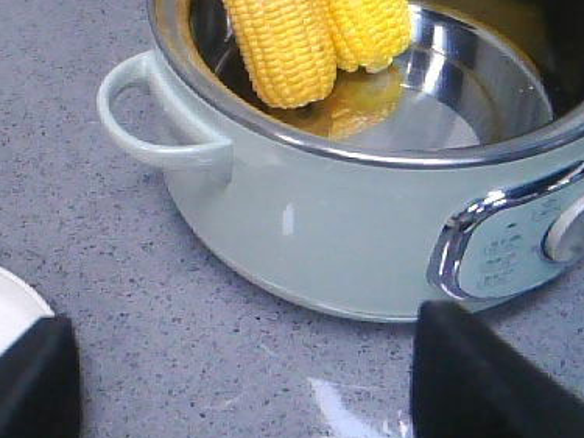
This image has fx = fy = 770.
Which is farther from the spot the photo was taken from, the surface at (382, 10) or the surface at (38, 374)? surface at (382, 10)
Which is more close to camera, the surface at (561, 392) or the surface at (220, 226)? surface at (561, 392)
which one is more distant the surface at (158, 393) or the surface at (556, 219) surface at (158, 393)
